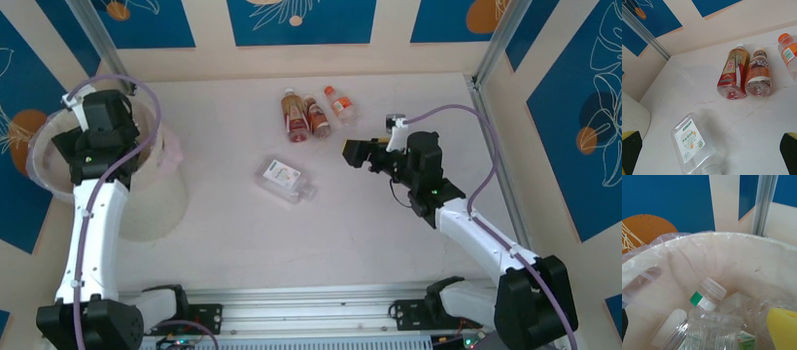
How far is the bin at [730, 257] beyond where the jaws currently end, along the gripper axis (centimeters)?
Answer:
about 11.2 cm
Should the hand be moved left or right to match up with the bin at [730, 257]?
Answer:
right
